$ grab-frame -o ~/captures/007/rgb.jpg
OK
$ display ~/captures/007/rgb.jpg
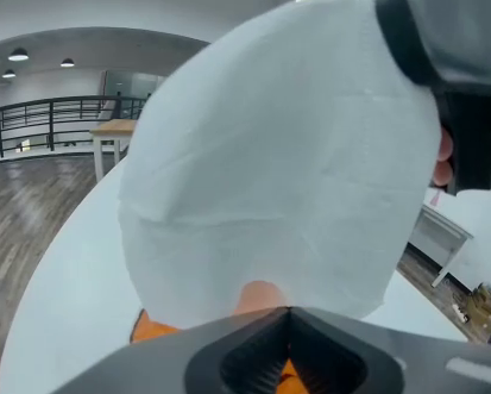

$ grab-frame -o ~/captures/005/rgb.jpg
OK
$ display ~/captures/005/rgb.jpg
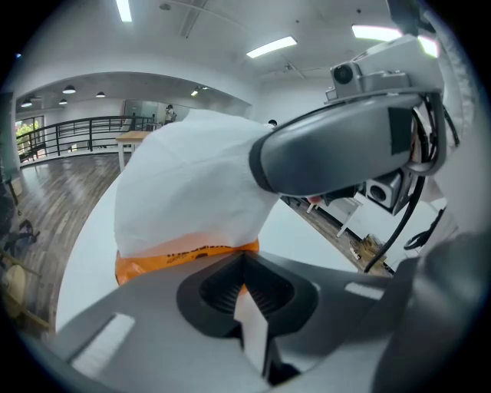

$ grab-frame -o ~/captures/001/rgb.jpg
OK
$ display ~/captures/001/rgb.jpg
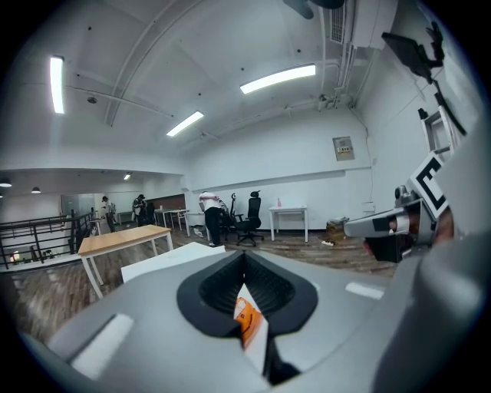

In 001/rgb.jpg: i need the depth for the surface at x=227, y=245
7.9 ft

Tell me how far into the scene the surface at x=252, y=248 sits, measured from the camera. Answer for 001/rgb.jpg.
7.1 ft

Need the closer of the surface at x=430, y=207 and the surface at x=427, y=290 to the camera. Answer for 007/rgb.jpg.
the surface at x=427, y=290

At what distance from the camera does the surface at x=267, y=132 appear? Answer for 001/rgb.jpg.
8.6 ft

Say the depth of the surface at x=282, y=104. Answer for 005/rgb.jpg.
8.1 ft

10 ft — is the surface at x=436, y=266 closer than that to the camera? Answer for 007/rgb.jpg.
yes

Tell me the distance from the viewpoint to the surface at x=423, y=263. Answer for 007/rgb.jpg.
4.7 ft

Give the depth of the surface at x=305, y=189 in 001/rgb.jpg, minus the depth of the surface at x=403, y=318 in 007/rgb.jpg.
7.5 ft

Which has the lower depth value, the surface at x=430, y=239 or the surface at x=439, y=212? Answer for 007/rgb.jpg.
the surface at x=439, y=212

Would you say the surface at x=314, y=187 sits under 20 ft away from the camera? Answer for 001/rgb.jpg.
yes

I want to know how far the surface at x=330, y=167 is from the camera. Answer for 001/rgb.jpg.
6.9 ft

